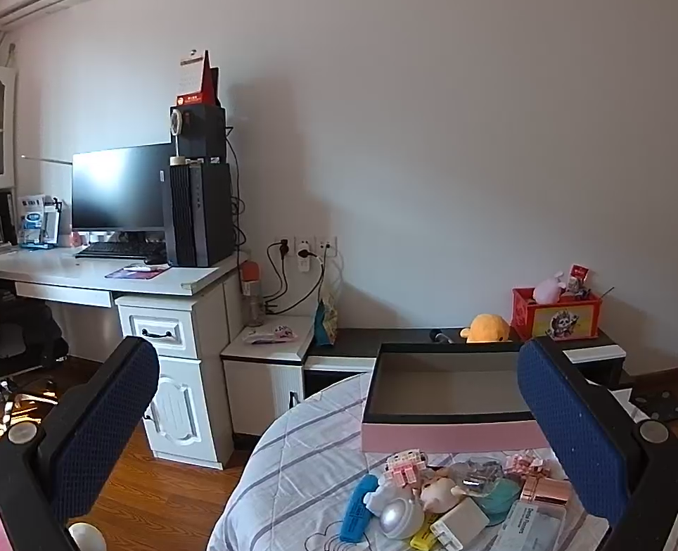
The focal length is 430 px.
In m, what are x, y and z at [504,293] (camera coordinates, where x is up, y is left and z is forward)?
(-0.090, -0.684, 1.709)

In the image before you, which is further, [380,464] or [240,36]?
[240,36]

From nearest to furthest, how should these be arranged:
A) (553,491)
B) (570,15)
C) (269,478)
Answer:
(553,491) → (269,478) → (570,15)

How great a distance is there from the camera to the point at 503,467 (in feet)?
1.551

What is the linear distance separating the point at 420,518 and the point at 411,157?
145.7 cm

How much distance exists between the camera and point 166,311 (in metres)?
1.304

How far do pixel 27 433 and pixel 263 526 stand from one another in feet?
1.346

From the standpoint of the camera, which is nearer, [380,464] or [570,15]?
[380,464]

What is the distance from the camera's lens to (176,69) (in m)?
1.668

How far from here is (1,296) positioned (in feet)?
4.636

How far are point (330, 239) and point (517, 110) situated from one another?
0.934 metres

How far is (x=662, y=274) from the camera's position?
1.600m

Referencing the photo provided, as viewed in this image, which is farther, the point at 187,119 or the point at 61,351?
the point at 61,351

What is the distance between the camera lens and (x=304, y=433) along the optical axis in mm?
580

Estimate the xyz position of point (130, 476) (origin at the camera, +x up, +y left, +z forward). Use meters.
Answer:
(-0.777, 0.760, 1.359)

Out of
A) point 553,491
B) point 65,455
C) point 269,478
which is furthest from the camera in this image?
point 269,478

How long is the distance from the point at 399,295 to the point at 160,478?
1.189 metres

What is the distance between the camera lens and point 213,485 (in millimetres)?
1375

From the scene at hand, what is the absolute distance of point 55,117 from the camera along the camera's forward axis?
5.907 feet

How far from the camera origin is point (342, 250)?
175.1 cm

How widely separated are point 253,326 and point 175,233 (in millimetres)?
490

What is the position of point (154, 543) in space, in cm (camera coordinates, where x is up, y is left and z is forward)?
(-85.1, 55.3, 106.4)

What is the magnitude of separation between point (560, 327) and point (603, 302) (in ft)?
1.218
